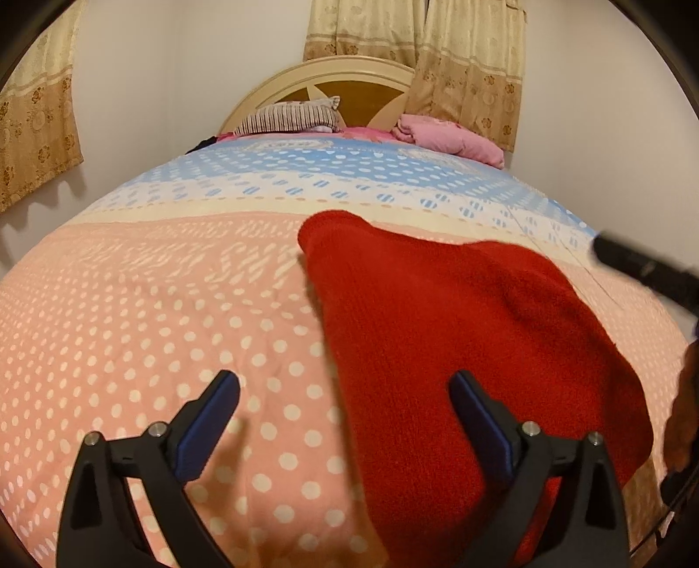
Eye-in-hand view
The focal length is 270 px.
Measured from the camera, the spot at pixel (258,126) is 48.3 inches away.
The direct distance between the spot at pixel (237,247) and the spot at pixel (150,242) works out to 5.2 inches.
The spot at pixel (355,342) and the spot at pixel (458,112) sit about 73.6 inches from each other.
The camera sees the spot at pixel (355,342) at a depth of 5.1 inches.
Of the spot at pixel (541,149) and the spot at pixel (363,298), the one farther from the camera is the spot at pixel (541,149).
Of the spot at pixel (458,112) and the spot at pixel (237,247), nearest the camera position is the spot at pixel (237,247).
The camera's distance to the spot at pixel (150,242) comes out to 10.8 inches.
